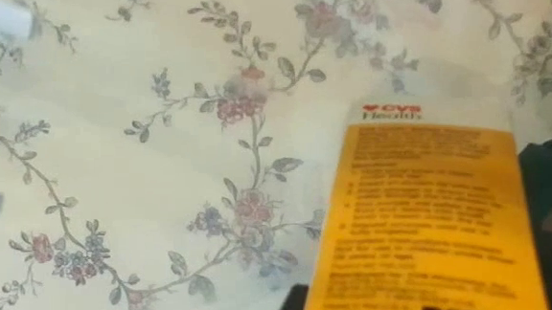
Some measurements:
Which would the camera see as farther away: the orange box seen at 430,265 or the spot at pixel 448,189?
(1) the orange box seen at 430,265
(2) the spot at pixel 448,189

(2) the spot at pixel 448,189

how far away is the spot at pixel 540,282 from the camera in this shot
(1) 142 millimeters
(2) 60 millimeters
(3) 92 millimeters

(1) 142 millimeters

How far off is the spot at pixel 335,150 from whoever took this picture?
(1) 677 millimeters
(2) 317 millimeters

(2) 317 millimeters

